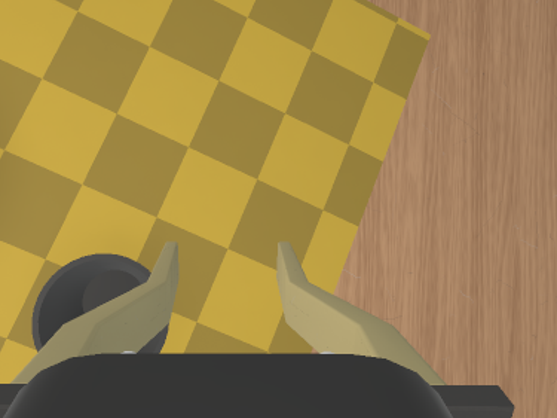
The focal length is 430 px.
Input: Between pixel (444, 43) and pixel (250, 54), which is at greater depth?
[1] pixel (444, 43)
[2] pixel (250, 54)
Output: 1
Input: How far from the camera would you say pixel (233, 217) is?
[1] 16.7 cm
[2] 30.8 cm
Output: 2
Input: depth from camera for pixel (323, 51)
[1] 33.8 cm
[2] 69.1 cm
Output: 1
Input: I want to know how far pixel (449, 264) is from pixel (250, 54).
[1] 71.0 cm
[2] 39.8 cm
[3] 22.4 cm
Output: 3
